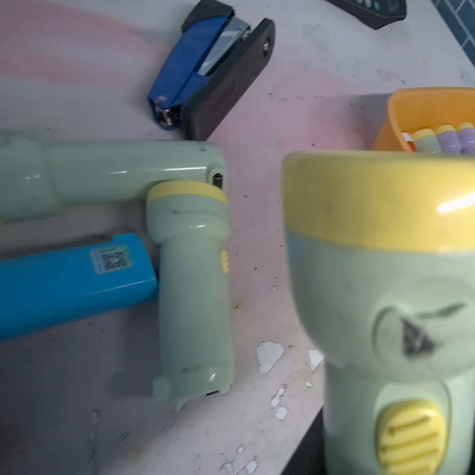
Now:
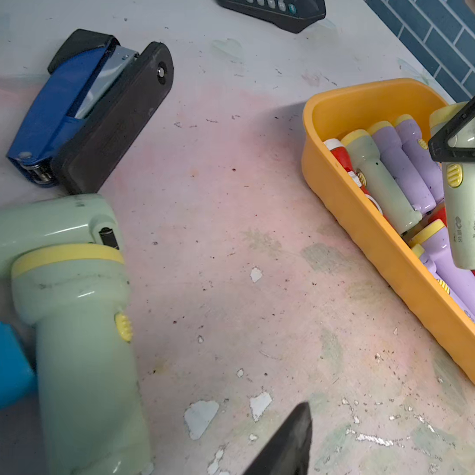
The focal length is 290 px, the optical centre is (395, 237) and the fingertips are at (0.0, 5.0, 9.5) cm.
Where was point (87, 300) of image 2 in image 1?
[201, 231]
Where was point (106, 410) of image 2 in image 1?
[208, 327]
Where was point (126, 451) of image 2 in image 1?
[221, 365]
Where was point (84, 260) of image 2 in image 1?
[206, 197]
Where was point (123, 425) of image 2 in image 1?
[219, 343]
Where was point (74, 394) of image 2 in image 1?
[188, 307]
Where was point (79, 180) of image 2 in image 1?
[197, 128]
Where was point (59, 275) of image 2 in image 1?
[188, 205]
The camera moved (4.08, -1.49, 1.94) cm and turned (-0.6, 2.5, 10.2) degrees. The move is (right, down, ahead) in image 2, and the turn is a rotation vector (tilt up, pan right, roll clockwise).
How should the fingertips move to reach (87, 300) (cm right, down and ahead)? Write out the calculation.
Same point in image 1: (201, 231)
Lens distortion: small
Corrected for the turn = (201, 231) rotated by (0.6, -2.5, -10.2) degrees = (184, 264)
Shift in x = 184 - 87 = 97 px
Pixels from centre = 184 - 395 = -211 px
Depth = (focal length · move right - pixels from centre · move ahead) / shift = (290 · 4.08 - (-211) · 1.94) / 97 = (1183.2 - (-409.34)) / 97 = 1592.54 / 97 = 16.4 cm
Right of the camera ≈ -17.5 cm
Down from the camera ≈ 3.2 cm
From the fingertips = (right, down, depth) - fingertips = (-17.5, 3.2, 16.4) - (0.0, 5.0, 9.5) = (-17.5, -1.8, 6.9) cm
Between the fingers? no
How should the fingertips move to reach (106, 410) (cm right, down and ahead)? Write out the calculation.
Same point in image 1: (208, 327)
Lens distortion: small
Corrected for the turn = (208, 327) rotated by (0.6, -2.5, -10.2) degrees = (210, 360)
Shift in x = 210 - 106 = 104 px
Pixels from centre = 210 - 395 = -185 px
Depth = (focal length · move right - pixels from centre · move ahead) / shift = (290 · 4.08 - (-185) · 1.94) / 104 = (1183.2 - (-358.9)) / 104 = 1542.1 / 104 = 14.8 cm
Right of the camera ≈ -14.8 cm
Down from the camera ≈ 8.2 cm
From the fingertips = (right, down, depth) - fingertips = (-14.8, 8.2, 14.8) - (0.0, 5.0, 9.5) = (-14.8, 3.2, 5.3) cm
Between the fingers? no
